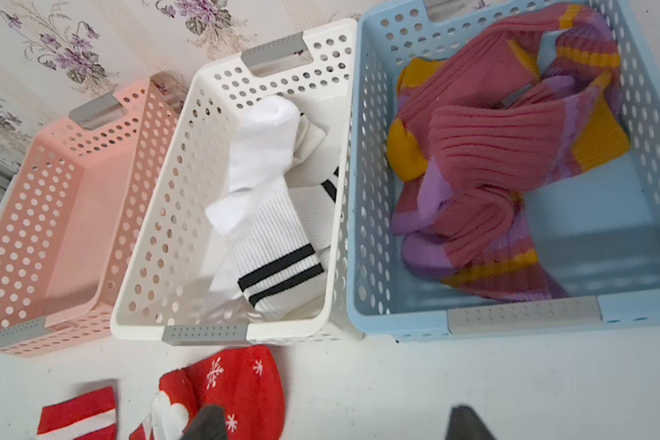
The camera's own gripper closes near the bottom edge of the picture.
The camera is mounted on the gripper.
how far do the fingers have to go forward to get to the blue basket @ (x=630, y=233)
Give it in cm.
about 20.8 cm
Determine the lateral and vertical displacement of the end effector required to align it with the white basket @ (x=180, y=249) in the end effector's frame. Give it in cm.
left 15.5 cm, down 17.9 cm
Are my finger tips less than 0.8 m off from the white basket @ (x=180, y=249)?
yes
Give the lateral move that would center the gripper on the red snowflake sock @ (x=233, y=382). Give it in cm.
left 8.3 cm
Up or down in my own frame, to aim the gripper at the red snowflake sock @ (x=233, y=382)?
down
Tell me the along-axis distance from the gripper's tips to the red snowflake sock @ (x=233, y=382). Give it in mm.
about 206 mm
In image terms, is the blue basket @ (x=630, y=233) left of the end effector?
no
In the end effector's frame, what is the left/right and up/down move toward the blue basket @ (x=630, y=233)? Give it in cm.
right 21.5 cm, down 8.9 cm
